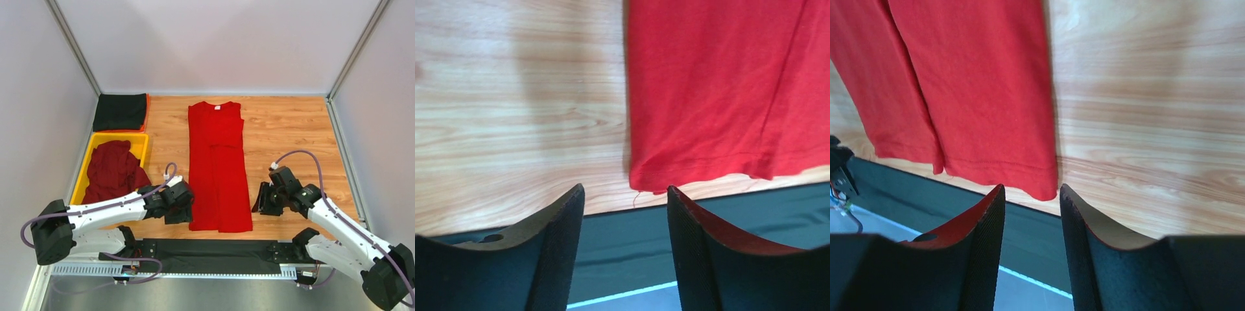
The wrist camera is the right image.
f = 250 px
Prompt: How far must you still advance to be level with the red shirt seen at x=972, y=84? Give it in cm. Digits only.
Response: 8.9

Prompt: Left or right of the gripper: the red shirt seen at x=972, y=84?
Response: left

